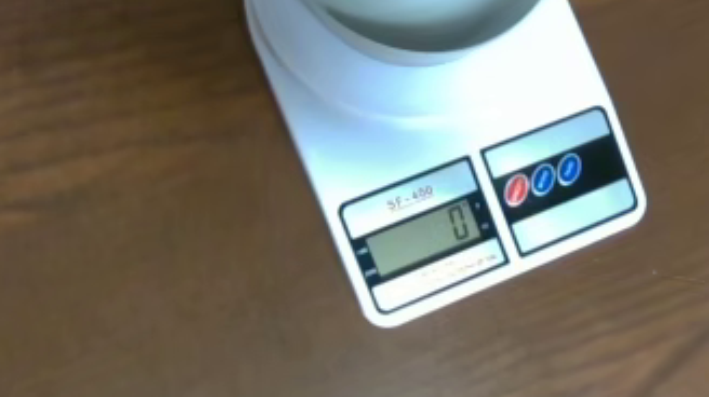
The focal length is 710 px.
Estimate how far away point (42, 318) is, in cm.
31.9
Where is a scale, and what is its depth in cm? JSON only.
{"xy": [467, 162], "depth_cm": 33.6}
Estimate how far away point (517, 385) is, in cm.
34.9
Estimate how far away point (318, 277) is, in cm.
34.0
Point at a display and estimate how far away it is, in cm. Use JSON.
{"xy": [416, 240], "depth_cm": 33.1}
